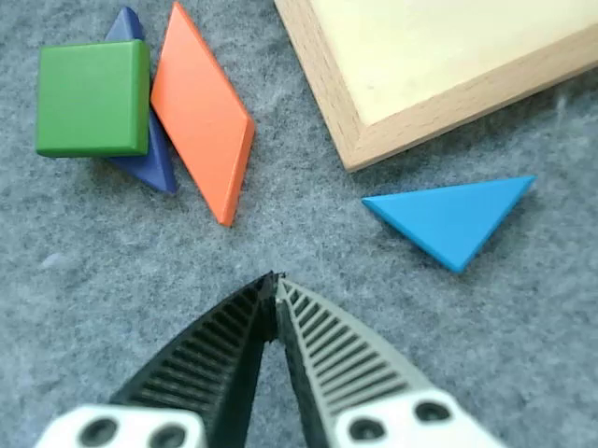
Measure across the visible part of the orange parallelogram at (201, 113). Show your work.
Real span ≈ 2.5 cm
Edge pixels: (167, 133), (236, 94)
Span in pixels = sqrt((236 - 167)^2 + (133 - 94)^2) = 79 px
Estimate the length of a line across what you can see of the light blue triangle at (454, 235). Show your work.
Real span ≈ 2.3 cm
Edge pixels: (448, 187), (459, 272)
Span in pixels = sqrt((459 - 448)^2 + (272 - 187)^2) = 86 px
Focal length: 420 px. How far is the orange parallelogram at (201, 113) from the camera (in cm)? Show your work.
Depth = focal length * real span / span in pixels = 420 * 2.5 / 79 = 13.3 cm
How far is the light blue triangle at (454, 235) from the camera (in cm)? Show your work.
Depth = focal length * real span / span in pixels = 420 * 2.3 / 86 = 11.2 cm
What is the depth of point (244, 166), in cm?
13.0
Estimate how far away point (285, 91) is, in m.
0.132
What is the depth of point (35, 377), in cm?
14.4
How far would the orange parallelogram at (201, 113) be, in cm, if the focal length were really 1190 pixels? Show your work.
Depth = focal length * real span / span in pixels = 1190 * 2.5 / 79 = 37.7 cm
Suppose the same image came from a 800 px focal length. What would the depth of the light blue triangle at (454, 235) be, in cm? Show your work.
Depth = focal length * real span / span in pixels = 800 * 2.3 / 86 = 21.4 cm
